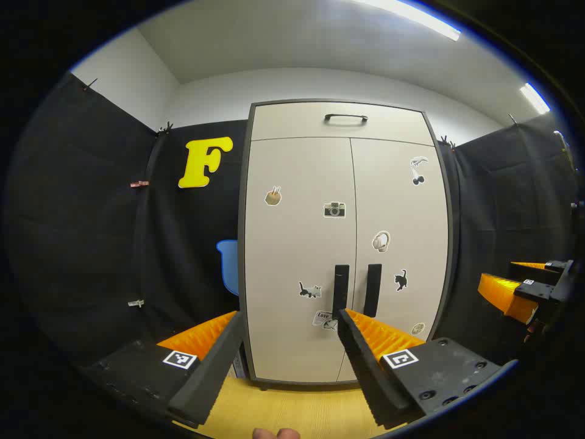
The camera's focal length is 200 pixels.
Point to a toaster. I can't answer that: there isn't a toaster in the photo.
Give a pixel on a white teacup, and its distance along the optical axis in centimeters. I can't find the white teacup in this picture.
What's the depth to the black handle at (346, 117), in centimeters? The black handle at (346, 117) sits about 46.6 cm away.
